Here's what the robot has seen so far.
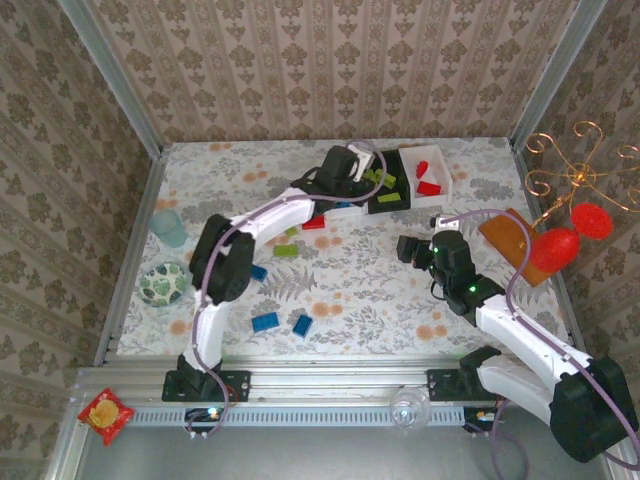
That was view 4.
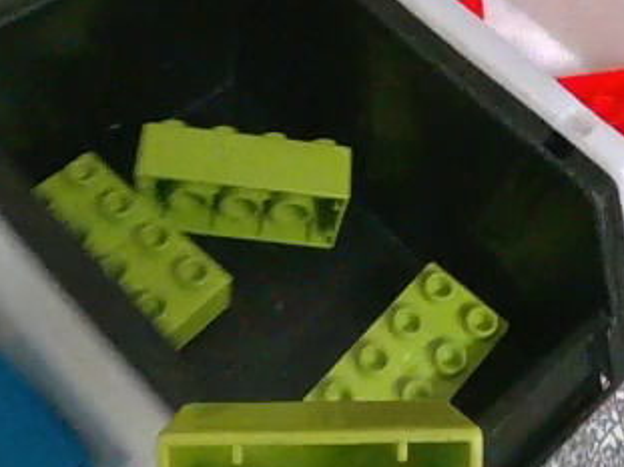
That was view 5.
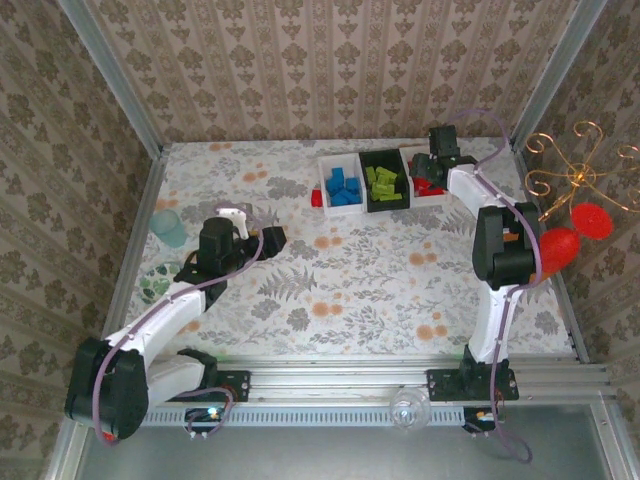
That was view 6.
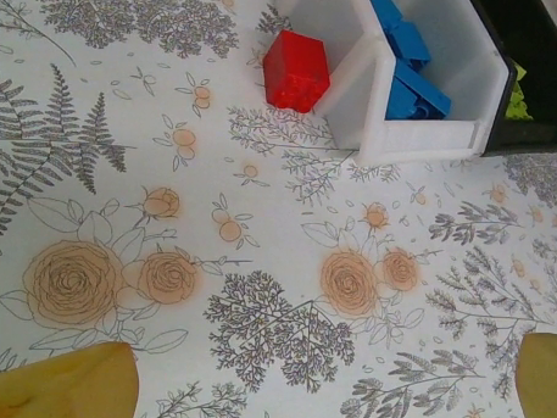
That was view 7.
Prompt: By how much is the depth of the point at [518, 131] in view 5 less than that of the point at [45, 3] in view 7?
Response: 7.3 cm.

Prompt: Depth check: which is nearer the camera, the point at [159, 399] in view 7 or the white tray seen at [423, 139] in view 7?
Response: The point at [159, 399] in view 7.

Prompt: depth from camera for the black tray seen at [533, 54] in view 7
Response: About 41.1 cm.

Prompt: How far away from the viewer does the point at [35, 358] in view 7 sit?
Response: About 20.2 cm.

